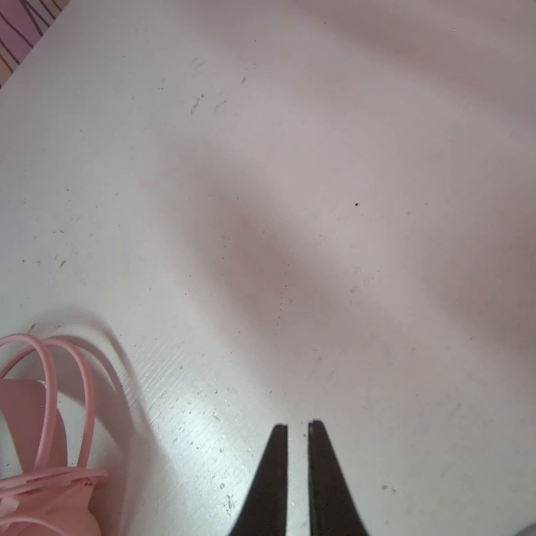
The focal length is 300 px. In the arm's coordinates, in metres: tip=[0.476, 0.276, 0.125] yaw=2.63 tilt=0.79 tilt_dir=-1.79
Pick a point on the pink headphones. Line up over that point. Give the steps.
Pink headphones: pixel (36, 503)
Where the gripper would land: (342, 397)
Offset right in the picture ≈ -0.177 m
Offset up in the picture ≈ -0.054 m
Picture right, in the arm's axes = (cos(yaw), sin(yaw)) = (cos(2.63), sin(2.63)) = (-0.872, 0.490)
Picture up, in the arm's axes = (-sin(yaw), cos(yaw)) = (-0.490, -0.872)
Move = offset right · picture right + offset up · picture up = -0.177 · (-0.872, 0.490) + (-0.054) · (-0.490, -0.872) = (0.181, -0.040) m
Target = tip + move = (0.476, 0.276) + (0.181, -0.040) = (0.657, 0.236) m
Length of the move = √(0.181² + (-0.040)²) = 0.185 m
Lined up before the move (within 0.02 m)? 0.185 ≥ 0.02, so no
